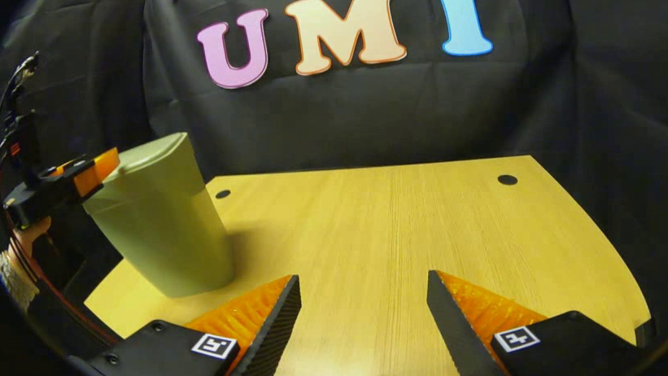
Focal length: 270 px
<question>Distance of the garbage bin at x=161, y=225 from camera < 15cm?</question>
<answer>no</answer>
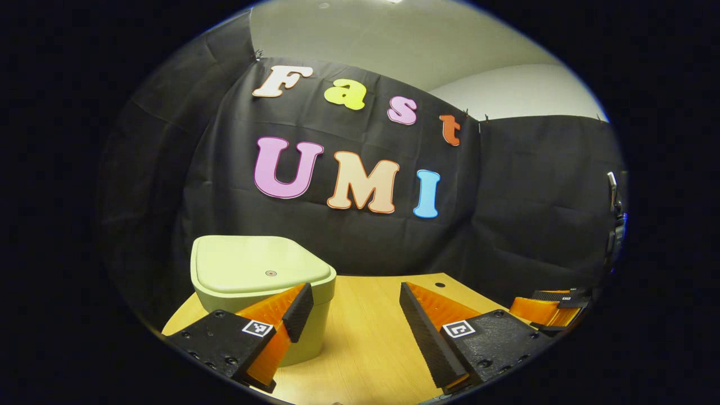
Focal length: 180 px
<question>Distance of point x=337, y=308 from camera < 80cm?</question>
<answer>yes</answer>
